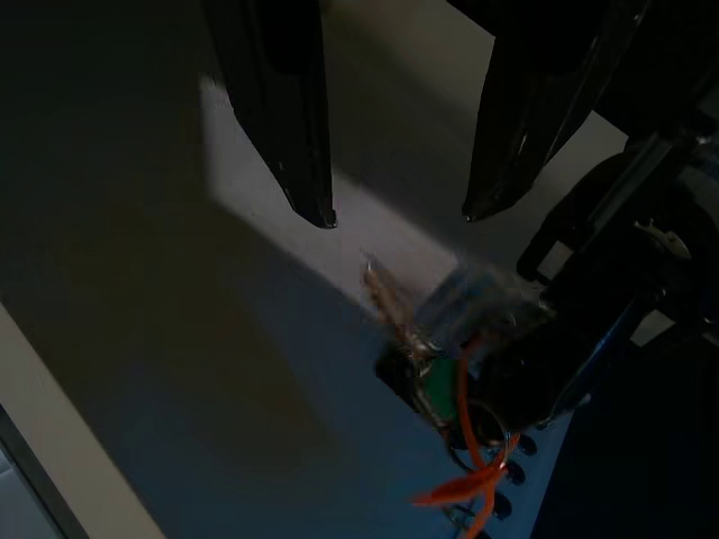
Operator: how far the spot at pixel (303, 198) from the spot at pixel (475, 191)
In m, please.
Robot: About 0.038 meters apart.
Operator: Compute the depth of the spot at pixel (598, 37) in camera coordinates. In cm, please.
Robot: Somewhere near 6.4 centimeters.
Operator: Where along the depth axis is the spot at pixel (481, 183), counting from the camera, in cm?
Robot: Somewhere near 9.6 centimeters.
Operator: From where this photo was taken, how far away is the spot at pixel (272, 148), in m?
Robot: The camera is 0.080 meters from the spot at pixel (272, 148).
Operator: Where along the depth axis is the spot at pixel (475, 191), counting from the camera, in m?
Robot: About 0.100 meters from the camera.
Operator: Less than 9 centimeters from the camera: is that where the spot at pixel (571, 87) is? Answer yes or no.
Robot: yes
